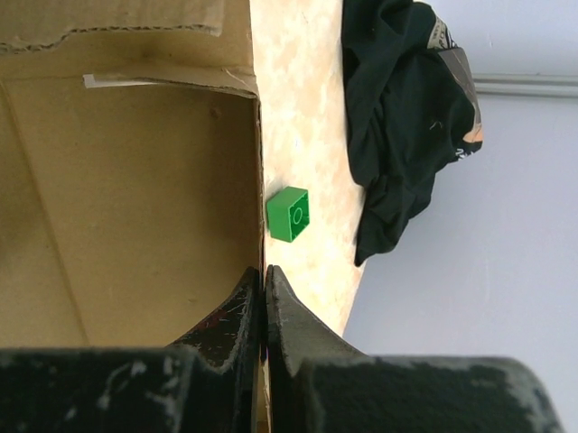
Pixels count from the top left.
the depth at the spot at pixel (256, 314)? 10cm
Compared to the spot at pixel (208, 290), how much farther from the lens is the spot at pixel (499, 272)? 41cm
How far is the spot at pixel (436, 63) from me, looking through this camera? 47cm
I'd like the distance from the camera to the spot at pixel (315, 225). 39cm
Estimate the distance that separates the spot at pixel (554, 196) and the spot at pixel (499, 272). 14cm
What is the depth value of the spot at pixel (236, 352)? 7cm
